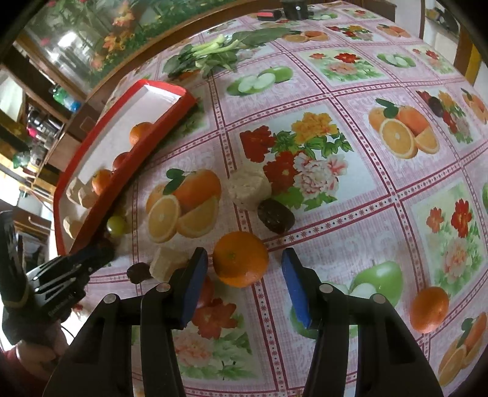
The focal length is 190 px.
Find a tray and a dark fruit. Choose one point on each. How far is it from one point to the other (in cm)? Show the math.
Tray: pixel (146, 100), depth ~ 26.8 cm
Dark fruit: pixel (273, 214), depth ~ 12.2 cm
Gap in the image plane ~ 27.3 cm
Depth gap = 26.8 - 12.2 = 14.6 cm
Total distance = sqrt(gap in the image plane**2 + depth gap**2) = sqrt(27.3**2 + 14.6**2) = 31.0 cm
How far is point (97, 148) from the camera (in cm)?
26.6
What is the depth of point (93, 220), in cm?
17.1
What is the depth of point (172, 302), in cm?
6.6
